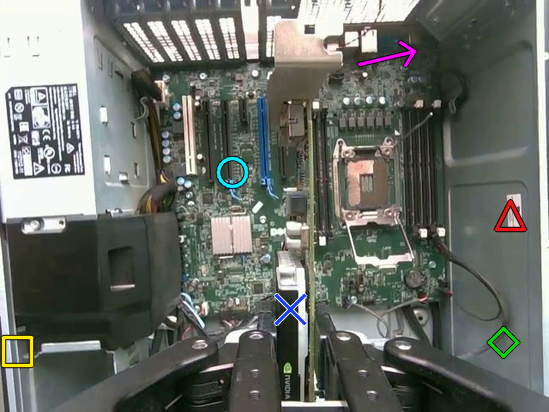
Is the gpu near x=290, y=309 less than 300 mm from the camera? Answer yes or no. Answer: yes
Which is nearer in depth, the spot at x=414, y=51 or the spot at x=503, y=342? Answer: the spot at x=503, y=342
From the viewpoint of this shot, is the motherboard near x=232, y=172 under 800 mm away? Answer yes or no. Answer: yes
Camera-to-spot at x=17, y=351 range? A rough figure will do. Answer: 248 mm
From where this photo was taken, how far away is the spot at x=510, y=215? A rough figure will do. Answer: 288 mm
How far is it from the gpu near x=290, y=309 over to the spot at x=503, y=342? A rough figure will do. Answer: 284 mm
